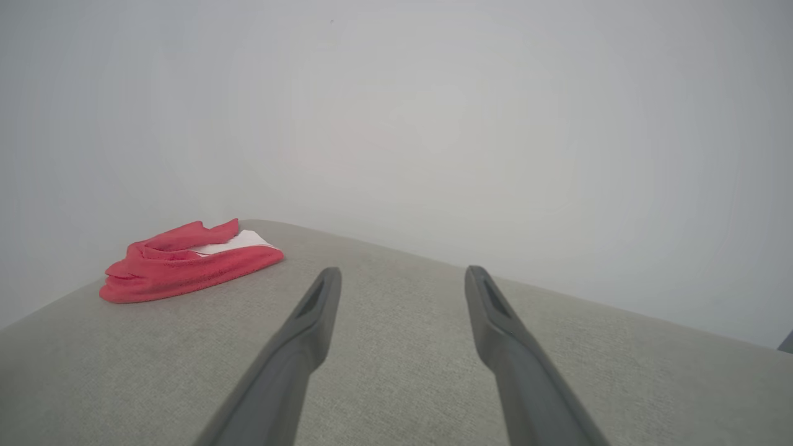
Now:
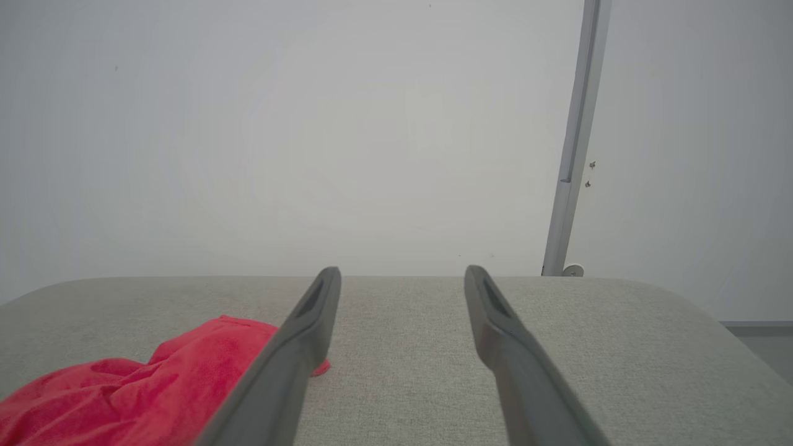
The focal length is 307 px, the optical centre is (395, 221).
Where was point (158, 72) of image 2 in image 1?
[369, 29]
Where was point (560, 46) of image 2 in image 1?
out of view
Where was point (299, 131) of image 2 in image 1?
[507, 107]
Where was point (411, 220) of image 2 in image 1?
[621, 238]
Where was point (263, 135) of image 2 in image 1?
[463, 108]
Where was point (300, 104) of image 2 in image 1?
[519, 75]
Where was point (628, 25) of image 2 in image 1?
out of view
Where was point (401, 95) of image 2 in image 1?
[666, 75]
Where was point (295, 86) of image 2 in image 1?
[519, 53]
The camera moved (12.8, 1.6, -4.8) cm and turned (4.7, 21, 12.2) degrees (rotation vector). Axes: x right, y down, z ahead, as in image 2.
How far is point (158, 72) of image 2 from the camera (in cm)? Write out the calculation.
Same point in image 1: (369, 29)
Lens distortion: too large to triangulate
Depth: about 51.8 cm
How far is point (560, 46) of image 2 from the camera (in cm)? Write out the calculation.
Same point in image 1: out of view, so can't triangulate
Depth: about 47.0 cm
